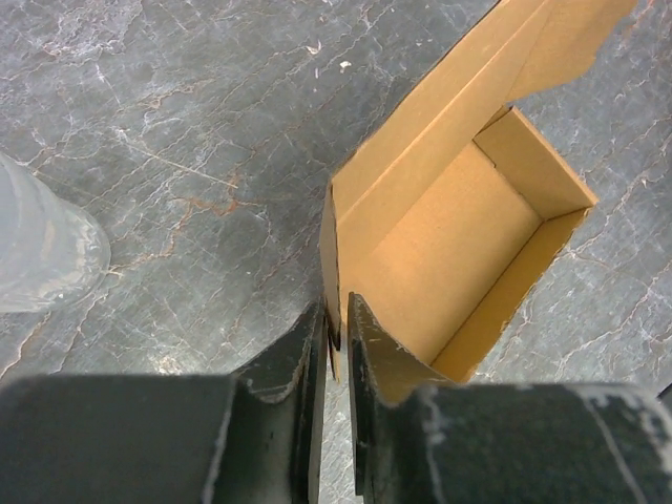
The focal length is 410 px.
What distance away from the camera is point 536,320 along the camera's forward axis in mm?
314

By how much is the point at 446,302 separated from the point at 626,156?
217mm

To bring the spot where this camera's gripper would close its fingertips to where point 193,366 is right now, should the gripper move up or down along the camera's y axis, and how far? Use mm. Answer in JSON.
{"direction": "down", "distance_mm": 51}

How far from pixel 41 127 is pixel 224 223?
0.12m

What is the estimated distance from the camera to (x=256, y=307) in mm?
267

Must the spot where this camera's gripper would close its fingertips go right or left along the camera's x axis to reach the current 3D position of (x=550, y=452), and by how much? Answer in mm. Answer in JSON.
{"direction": "right", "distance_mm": 18}

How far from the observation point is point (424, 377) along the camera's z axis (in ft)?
0.26

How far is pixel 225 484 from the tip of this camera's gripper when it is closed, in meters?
0.11

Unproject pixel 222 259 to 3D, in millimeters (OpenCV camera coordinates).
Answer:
(-78, 4, 266)

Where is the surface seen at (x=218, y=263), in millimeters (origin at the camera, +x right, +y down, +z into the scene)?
(-80, 6, 265)

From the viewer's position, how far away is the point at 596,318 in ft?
1.07

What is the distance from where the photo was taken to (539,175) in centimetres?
29.2

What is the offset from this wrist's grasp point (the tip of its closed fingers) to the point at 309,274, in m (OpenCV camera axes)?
(-0.020, -0.005, 0.128)

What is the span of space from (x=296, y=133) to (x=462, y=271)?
0.507ft

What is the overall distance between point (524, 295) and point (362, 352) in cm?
20.7

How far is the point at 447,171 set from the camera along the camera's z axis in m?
0.30

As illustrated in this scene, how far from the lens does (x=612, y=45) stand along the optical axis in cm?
36.6

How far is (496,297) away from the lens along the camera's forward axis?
0.29 metres

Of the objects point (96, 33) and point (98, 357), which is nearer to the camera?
point (98, 357)

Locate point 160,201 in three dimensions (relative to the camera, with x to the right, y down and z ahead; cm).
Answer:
(-11.6, -3.3, 26.1)

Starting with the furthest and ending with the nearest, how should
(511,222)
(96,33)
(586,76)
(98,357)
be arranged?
(586,76) > (511,222) > (96,33) > (98,357)

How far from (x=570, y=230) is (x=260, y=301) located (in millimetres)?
216

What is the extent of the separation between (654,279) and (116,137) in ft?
1.41

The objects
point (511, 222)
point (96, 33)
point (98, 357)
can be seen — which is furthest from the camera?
point (511, 222)

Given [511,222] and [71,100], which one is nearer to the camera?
[71,100]

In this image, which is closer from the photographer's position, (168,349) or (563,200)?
(168,349)

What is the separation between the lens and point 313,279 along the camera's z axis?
0.911ft
